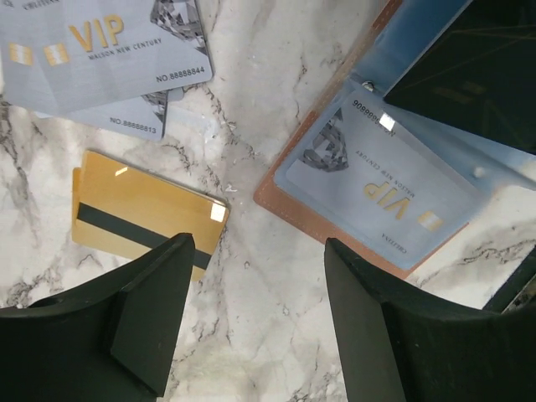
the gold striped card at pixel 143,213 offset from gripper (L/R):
Left 6.9 cm.
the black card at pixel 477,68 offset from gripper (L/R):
Right 7.4 cm.
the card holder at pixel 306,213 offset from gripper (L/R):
Right 2.7 cm.
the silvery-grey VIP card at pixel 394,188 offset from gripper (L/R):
Right 6.9 cm.
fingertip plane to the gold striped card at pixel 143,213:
4.0 cm.
